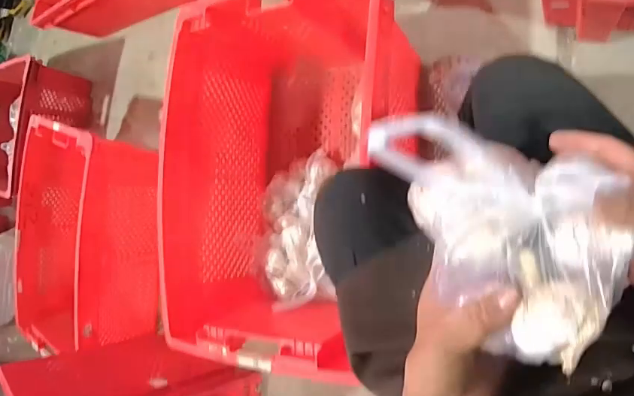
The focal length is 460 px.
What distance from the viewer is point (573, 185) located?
24.2 centimetres

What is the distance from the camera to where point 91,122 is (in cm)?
138.6

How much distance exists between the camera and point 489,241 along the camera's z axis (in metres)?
0.249

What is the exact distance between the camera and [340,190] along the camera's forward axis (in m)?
0.466

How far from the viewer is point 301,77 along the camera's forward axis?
40.47 inches

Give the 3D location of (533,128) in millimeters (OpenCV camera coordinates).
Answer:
(175, -59, 347)

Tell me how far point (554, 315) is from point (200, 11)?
31.45 inches

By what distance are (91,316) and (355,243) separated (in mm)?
862

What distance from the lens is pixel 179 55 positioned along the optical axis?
80.5 centimetres

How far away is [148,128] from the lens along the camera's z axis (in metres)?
1.357

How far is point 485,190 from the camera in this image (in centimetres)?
25.6

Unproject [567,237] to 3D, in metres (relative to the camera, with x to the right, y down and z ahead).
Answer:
(0.133, 0.021, 0.220)

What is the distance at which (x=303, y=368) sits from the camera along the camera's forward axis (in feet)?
2.111

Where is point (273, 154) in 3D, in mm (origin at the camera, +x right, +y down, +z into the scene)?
(-102, -98, 1056)
